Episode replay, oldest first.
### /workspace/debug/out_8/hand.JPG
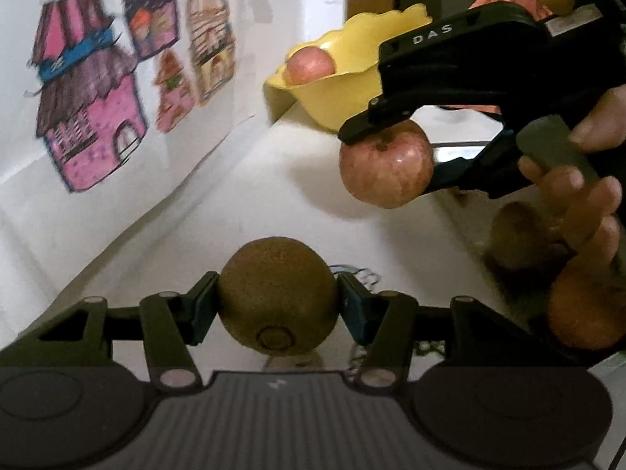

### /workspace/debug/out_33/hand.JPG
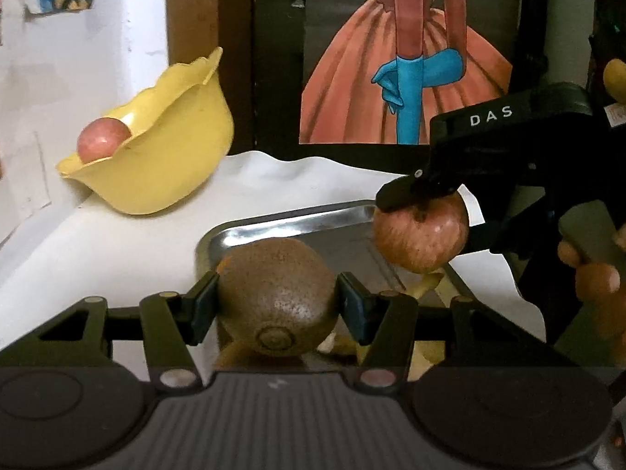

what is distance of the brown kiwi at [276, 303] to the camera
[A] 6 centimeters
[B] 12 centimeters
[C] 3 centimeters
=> [B]
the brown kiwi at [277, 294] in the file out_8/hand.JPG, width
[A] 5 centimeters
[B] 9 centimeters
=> [A]
